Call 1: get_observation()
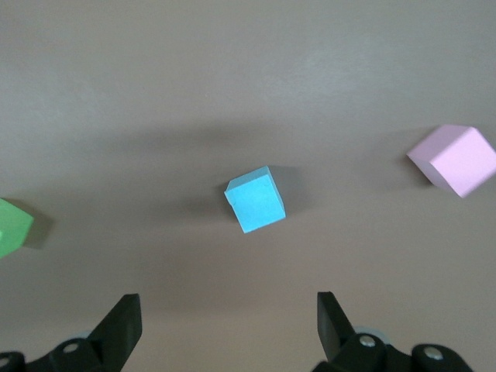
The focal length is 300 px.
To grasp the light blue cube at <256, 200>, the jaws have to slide right.
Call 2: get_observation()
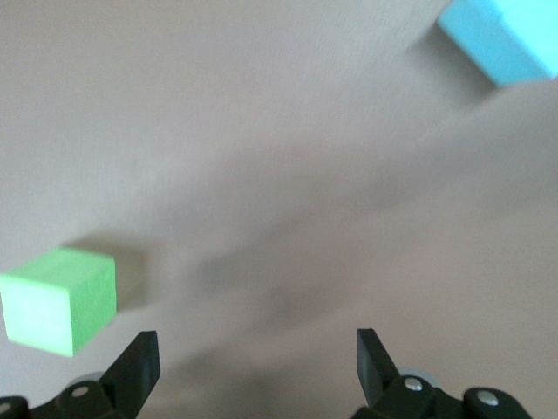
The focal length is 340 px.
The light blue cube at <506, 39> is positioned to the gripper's right.
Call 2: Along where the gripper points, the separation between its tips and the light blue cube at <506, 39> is 3cm.
